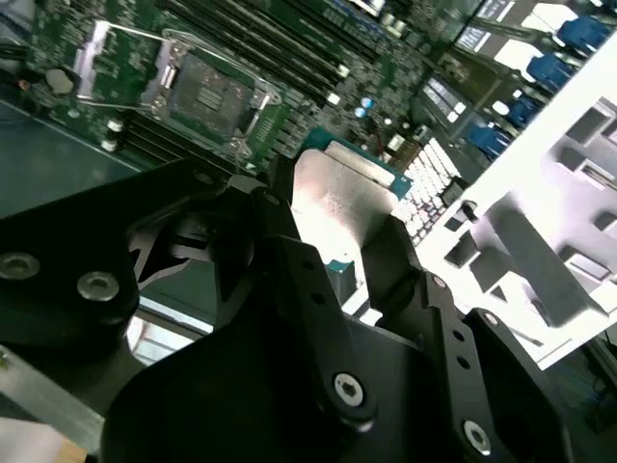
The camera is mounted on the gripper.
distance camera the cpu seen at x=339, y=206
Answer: ~6.1 in.
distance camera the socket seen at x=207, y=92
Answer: ~12.4 in.
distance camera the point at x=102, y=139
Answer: ~13.5 in.
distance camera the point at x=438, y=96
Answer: ~10.4 in.
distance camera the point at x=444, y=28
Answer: ~11.1 in.
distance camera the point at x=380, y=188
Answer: ~5.9 in.
